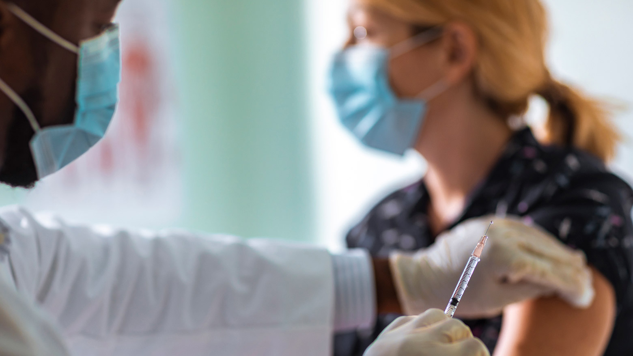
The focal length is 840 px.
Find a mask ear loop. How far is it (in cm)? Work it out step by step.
Location: (414, 42)
Edge pixels: (389, 54), (442, 29)
Apparent size = √((442 - 389)² + (54 - 29)²) = 59 px
Real size ≈ 6.9 cm
Distance from the camera = focal length × real size / apparent size = 840 × 6.9 / 59 = 98.2 cm
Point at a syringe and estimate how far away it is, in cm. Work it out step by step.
Location: (466, 275)
Edge pixels: (447, 315), (490, 221)
Apparent size = √((490 - 447)² + (315 - 221)²) = 103 px
Real size ≈ 7.8 cm
Distance from the camera = focal length × real size / apparent size = 840 × 7.8 / 103 = 63.6 cm
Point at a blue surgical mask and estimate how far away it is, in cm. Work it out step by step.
Location: (378, 95)
Edge pixels: (362, 44), (397, 153)
Apparent size = √((397 - 362)² + (153 - 44)²) = 114 px
Real size ≈ 13.8 cm
Distance from the camera = focal length × real size / apparent size = 840 × 13.8 / 114 = 101.7 cm
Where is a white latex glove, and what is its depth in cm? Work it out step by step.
Location: (496, 269)
Edge pixels: (394, 275), (585, 265)
Apparent size = √((585 - 394)² + (275 - 265)²) = 191 px
Real size ≈ 17.4 cm
Distance from the camera = focal length × real size / apparent size = 840 × 17.4 / 191 = 76.5 cm
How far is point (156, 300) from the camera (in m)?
0.77
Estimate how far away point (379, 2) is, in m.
0.98
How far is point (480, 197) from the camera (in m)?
0.92
